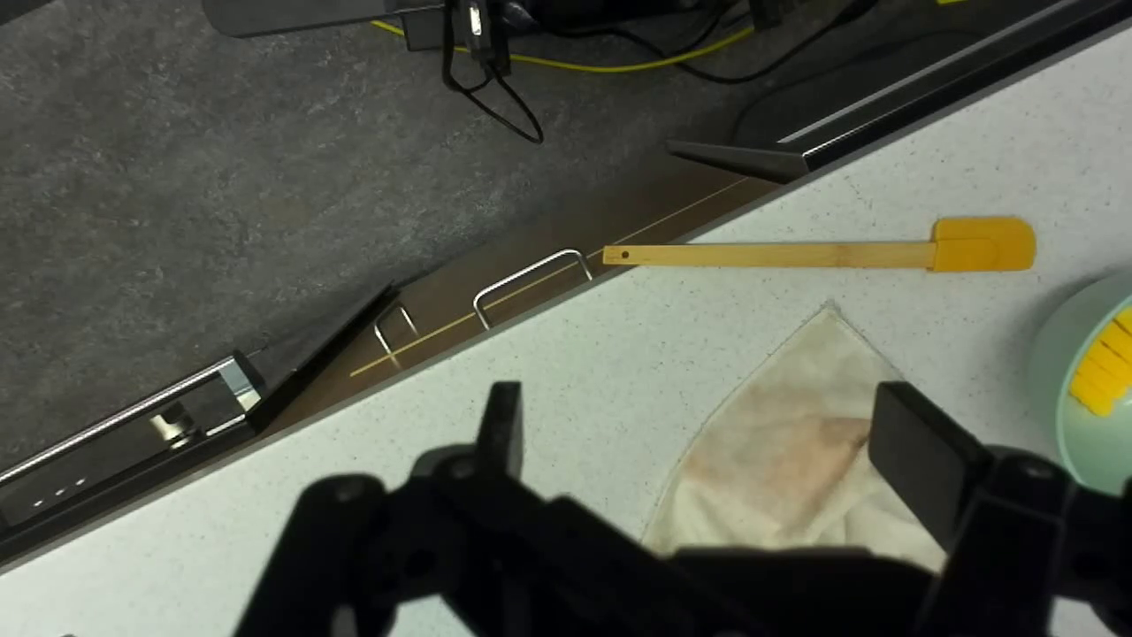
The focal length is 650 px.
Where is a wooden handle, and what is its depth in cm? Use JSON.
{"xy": [732, 255], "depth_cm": 43.9}
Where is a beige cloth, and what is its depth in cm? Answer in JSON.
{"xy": [776, 485], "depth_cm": 49.7}
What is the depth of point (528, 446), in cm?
48.9
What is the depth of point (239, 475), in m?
0.497
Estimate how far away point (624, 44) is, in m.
1.147
